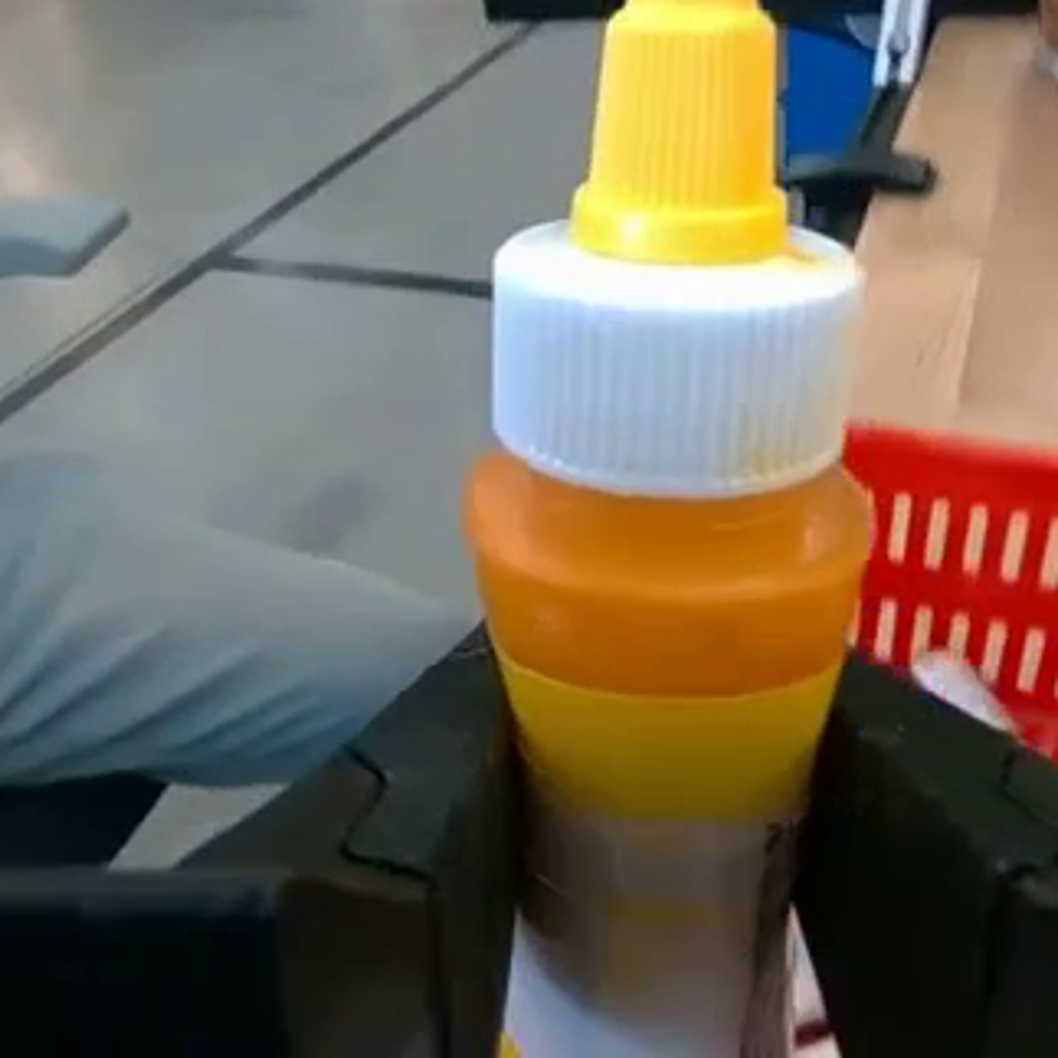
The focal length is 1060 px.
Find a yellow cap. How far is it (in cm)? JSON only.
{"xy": [676, 204], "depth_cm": 7.1}
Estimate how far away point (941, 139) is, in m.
0.457
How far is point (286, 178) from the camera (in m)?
2.829
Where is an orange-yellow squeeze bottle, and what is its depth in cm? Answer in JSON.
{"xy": [669, 512], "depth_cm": 7.4}
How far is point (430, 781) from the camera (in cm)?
6.9
